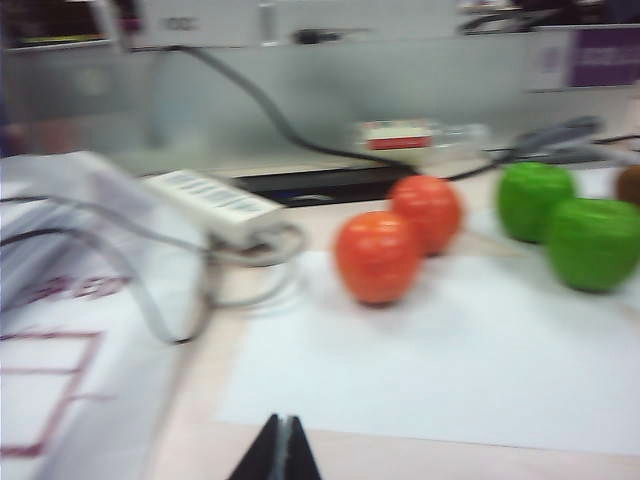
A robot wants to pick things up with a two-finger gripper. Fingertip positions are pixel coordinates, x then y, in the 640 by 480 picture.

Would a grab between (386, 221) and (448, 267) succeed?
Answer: No

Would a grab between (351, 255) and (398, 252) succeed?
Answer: No

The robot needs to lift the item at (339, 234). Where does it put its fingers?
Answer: [[321, 256], [428, 251]]

